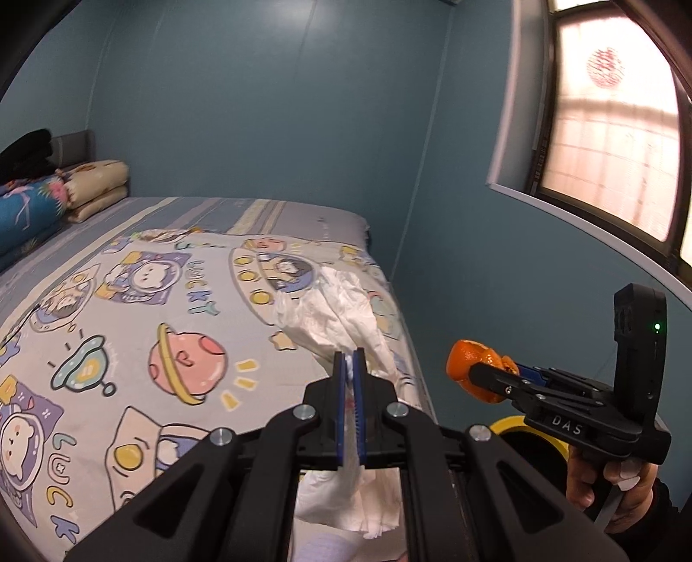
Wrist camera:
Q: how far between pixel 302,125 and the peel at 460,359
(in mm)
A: 1604 mm
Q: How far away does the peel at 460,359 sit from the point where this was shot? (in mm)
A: 198 mm
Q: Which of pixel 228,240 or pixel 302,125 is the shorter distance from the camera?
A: Pixel 228,240
